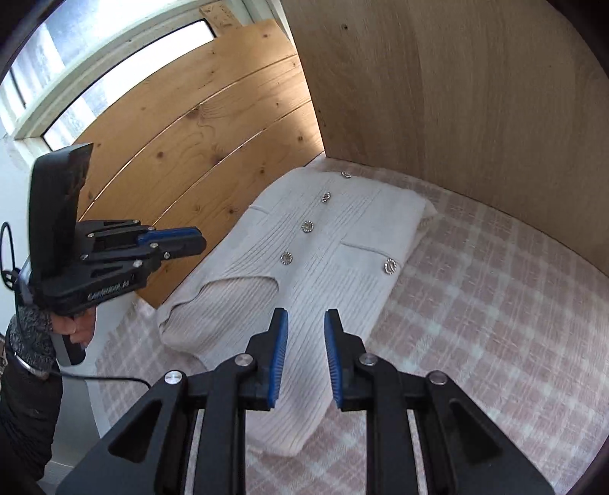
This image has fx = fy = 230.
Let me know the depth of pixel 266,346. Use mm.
97
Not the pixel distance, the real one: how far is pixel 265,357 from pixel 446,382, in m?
0.072
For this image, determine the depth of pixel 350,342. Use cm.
9.9
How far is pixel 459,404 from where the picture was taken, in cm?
5.5
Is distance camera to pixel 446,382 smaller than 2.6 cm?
No.
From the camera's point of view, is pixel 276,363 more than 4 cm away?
Yes.
